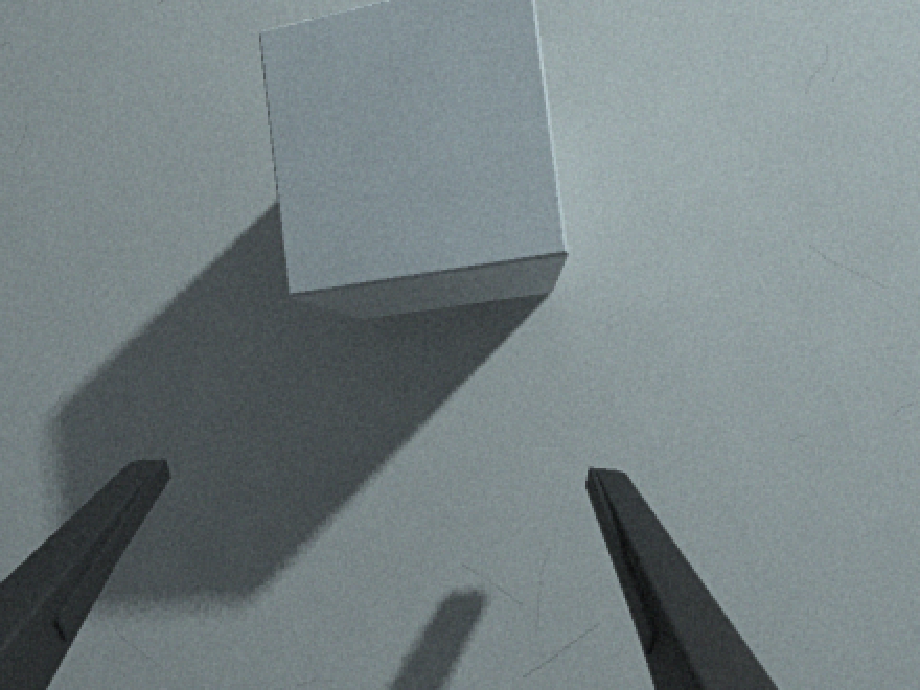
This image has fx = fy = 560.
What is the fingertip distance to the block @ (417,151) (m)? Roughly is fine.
0.06 m.
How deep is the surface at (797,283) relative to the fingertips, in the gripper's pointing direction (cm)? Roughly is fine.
3 cm.
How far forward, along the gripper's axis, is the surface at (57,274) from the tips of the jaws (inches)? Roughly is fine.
2 in.
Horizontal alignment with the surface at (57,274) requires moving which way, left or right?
Left.
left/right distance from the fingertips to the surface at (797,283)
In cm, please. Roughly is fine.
9 cm to the right.
